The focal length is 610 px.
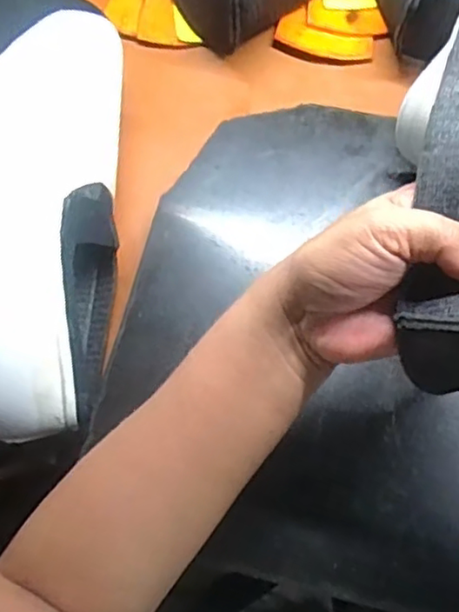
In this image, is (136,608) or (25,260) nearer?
(136,608)

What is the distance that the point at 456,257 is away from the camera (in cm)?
24.9

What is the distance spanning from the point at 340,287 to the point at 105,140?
9.71 inches

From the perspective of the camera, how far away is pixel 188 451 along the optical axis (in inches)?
11.70

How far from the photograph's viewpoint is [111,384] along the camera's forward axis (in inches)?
15.78

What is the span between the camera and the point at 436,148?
272 millimetres

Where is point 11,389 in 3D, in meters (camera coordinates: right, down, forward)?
(-0.133, 0.053, 0.383)

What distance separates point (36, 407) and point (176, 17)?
331 mm

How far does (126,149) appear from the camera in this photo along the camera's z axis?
0.45 meters

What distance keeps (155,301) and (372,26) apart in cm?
28.4

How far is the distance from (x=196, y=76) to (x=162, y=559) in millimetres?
356

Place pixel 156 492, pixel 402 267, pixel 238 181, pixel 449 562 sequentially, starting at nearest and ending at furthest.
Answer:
1. pixel 402 267
2. pixel 156 492
3. pixel 449 562
4. pixel 238 181

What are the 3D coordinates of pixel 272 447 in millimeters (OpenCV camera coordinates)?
(23, 75, 313)

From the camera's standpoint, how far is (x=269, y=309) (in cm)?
28.5

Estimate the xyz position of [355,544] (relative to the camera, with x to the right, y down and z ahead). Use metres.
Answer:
(0.077, 0.146, 0.356)

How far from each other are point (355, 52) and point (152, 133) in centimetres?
17.7

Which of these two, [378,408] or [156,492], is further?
[378,408]

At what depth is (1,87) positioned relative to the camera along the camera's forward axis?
38.1 centimetres

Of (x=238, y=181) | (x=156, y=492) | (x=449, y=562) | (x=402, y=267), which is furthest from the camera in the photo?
(x=238, y=181)

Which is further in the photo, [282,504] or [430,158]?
[282,504]

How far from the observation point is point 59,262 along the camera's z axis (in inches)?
15.40

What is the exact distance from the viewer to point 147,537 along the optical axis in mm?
300

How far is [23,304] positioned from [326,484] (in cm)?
21.5
